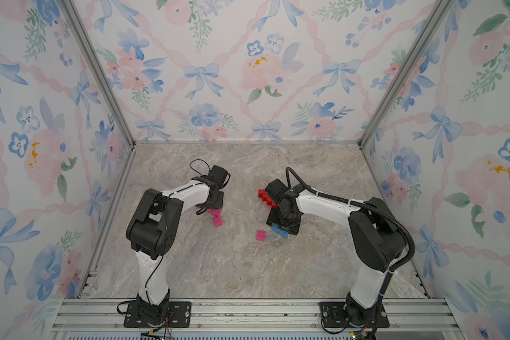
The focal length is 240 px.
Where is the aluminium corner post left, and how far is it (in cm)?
(126, 131), 118.3 cm
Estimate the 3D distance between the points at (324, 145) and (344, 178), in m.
0.212
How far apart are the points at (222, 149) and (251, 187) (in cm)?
26.3
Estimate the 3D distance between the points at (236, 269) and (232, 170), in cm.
44.5
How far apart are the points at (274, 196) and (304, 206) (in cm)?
14.6
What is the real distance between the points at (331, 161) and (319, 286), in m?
0.582
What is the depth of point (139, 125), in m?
1.189
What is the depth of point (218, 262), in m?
0.863
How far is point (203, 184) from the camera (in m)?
0.714
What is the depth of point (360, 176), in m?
1.100
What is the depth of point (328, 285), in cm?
82.0
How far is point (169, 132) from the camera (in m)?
1.228
